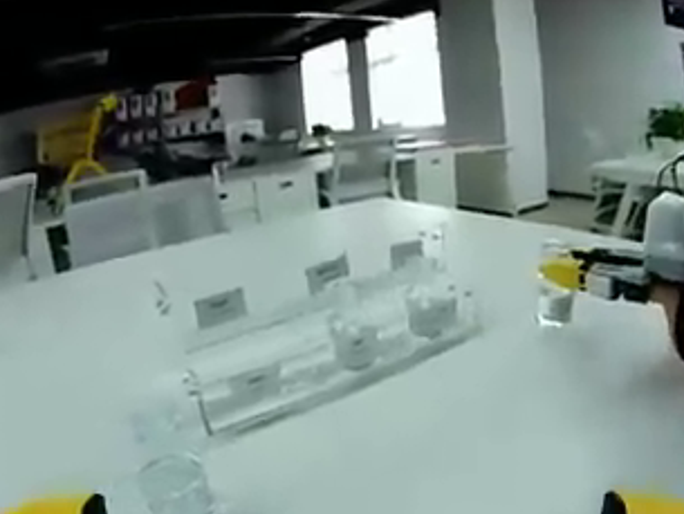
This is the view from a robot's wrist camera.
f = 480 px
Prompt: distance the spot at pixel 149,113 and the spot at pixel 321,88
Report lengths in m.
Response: 2.20

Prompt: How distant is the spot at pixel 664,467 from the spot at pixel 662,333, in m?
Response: 0.26

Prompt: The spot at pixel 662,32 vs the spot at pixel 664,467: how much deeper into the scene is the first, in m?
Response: 3.40

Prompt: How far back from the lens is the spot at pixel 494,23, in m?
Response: 4.01

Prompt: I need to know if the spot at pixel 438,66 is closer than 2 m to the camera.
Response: no

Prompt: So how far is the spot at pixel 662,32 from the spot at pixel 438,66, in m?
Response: 2.61

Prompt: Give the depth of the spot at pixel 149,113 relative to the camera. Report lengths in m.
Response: 5.26

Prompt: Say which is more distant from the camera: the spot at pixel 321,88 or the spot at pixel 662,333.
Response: spot at pixel 321,88

